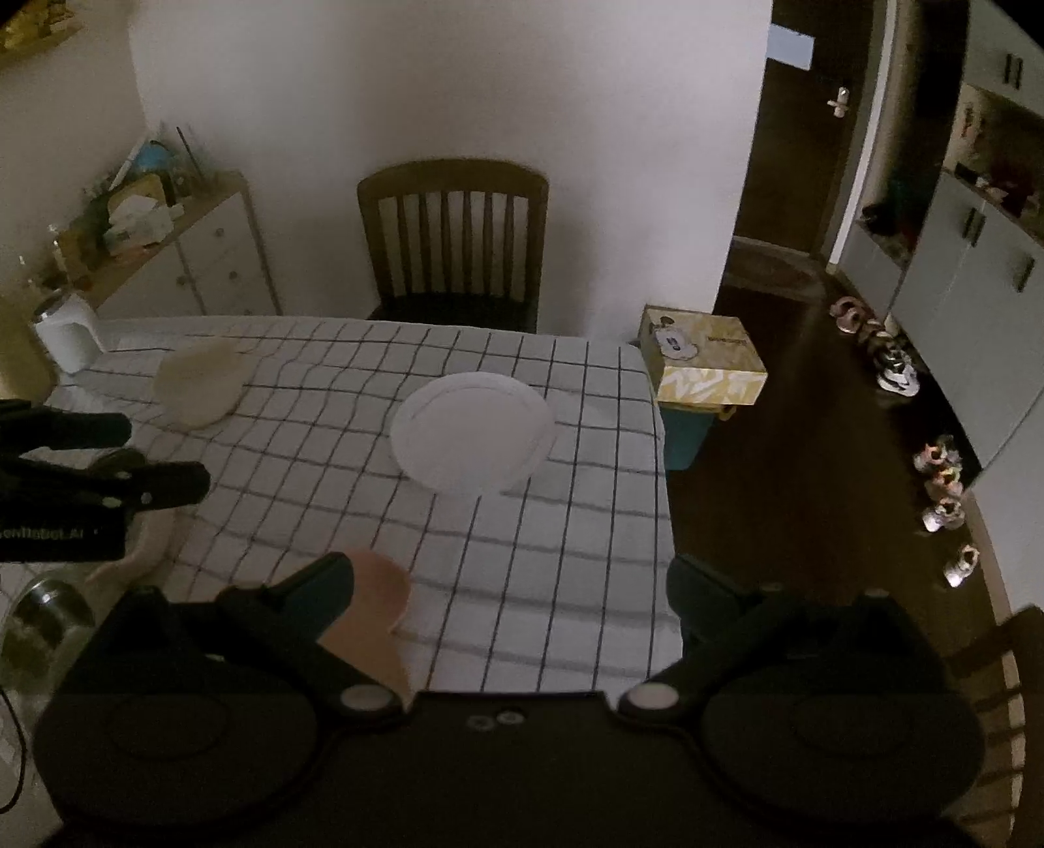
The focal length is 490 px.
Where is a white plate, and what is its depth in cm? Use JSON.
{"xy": [473, 434], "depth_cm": 47.1}
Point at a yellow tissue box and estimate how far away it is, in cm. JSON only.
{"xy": [705, 359], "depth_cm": 108.7}
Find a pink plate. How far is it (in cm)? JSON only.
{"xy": [376, 608], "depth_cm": 32.8}
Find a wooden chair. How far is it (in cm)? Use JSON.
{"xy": [453, 242], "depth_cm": 115.9}
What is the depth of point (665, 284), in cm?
118.1
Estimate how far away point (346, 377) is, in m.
0.53
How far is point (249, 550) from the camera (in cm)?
38.1
